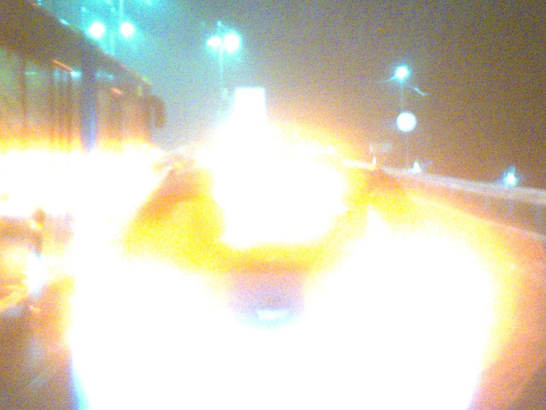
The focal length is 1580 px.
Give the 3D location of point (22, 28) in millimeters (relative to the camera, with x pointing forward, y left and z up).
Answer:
(12452, 1976, 1381)

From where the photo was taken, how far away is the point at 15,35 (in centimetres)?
1056

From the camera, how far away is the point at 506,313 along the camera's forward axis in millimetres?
15318

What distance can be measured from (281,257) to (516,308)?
9579 millimetres

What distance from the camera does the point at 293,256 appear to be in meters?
6.36

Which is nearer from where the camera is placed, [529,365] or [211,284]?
[211,284]

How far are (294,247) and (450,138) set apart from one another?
61.3 meters

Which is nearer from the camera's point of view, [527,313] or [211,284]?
[211,284]

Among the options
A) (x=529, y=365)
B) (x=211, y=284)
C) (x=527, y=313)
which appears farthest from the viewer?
(x=527, y=313)

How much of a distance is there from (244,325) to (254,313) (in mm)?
61

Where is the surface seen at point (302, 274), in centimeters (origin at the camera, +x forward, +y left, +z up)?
(630, -12, -27)

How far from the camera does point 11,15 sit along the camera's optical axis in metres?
11.9

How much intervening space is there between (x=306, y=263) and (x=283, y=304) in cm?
20

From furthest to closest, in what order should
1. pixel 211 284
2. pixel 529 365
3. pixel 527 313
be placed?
pixel 527 313, pixel 529 365, pixel 211 284

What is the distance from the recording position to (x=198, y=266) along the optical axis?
6347 mm

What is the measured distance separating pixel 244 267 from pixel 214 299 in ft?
0.63

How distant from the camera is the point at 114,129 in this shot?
18701 millimetres

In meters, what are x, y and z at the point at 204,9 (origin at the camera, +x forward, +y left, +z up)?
(6.41, 0.28, 0.79)

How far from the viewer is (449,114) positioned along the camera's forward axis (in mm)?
66977

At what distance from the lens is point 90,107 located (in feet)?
57.7

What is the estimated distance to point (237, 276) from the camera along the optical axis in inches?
247

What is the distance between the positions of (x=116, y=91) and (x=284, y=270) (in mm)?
12664
